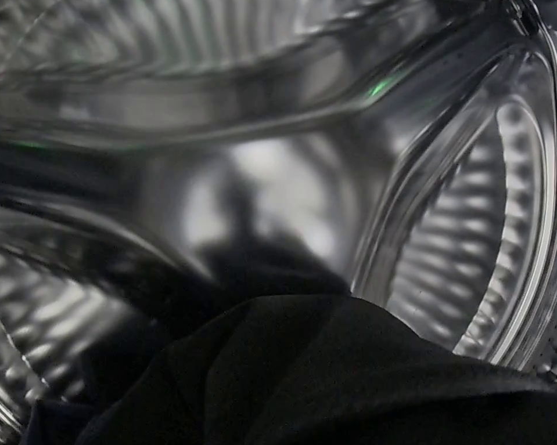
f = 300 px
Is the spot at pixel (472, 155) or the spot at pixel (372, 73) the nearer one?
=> spot at pixel (372, 73)
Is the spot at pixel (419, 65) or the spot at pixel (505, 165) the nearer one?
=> spot at pixel (419, 65)
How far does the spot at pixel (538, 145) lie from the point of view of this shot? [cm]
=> 20.3
